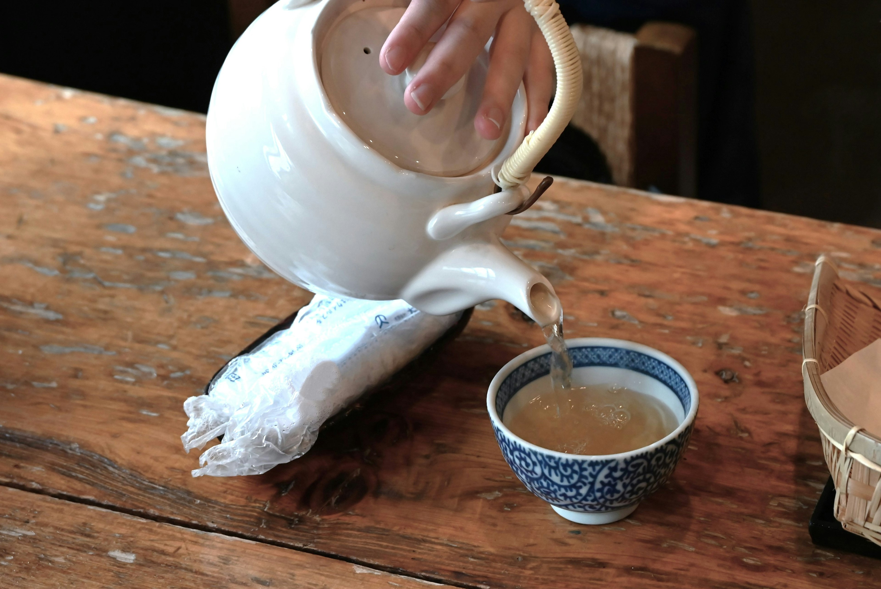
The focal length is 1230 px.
### How do the wooden chair @ (642,103) and the blue and white teacup compare, which is closer to the camera?
The blue and white teacup.

### Width across the plastic-wrapped wet towel @ (302,382), please.
4.8 cm.

### width of the teapot spout?
2.7 cm.

### Width across the teapot lid, please.
8.9 cm.

### How wide must the gripper open to fit around the blue and white teacup?
8.7 cm.

